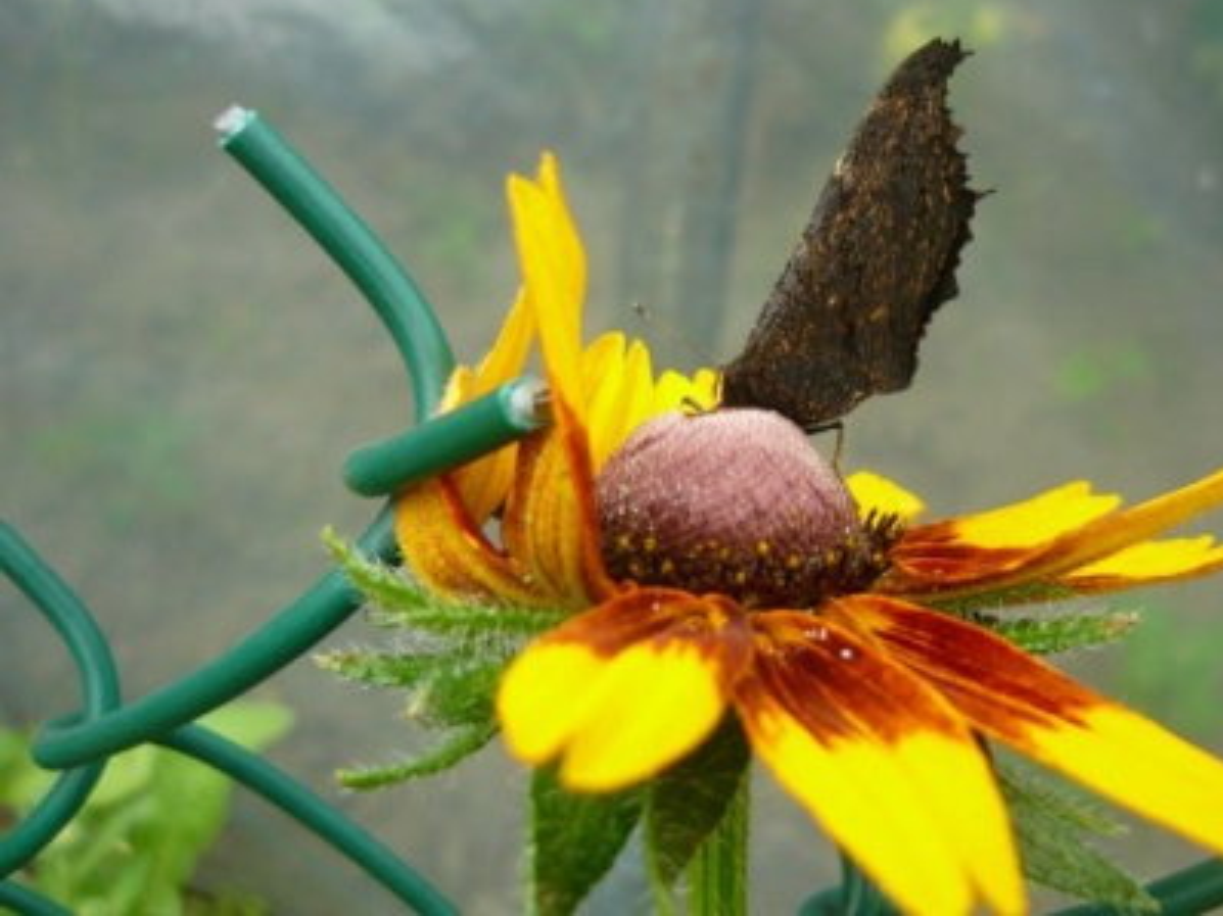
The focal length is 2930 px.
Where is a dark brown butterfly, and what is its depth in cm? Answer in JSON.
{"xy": [865, 258], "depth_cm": 23.6}
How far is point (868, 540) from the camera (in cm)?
23.6
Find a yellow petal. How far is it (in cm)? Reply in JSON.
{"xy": [1095, 736], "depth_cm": 19.6}
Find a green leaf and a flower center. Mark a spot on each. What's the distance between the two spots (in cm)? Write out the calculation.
Green leaf: pixel (1062, 629), depth ≈ 22.3 cm
Flower center: pixel (734, 513), depth ≈ 22.5 cm
Difference in the image plane ≈ 2.6 cm
Depth difference = 22.5 - 22.3 = 0.2 cm
Distance = √(difference in the image plane² + depth difference²) = √(2.6² + 0.2²) = 2.6 cm
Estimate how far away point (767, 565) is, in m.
0.224
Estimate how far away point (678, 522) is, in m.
0.224
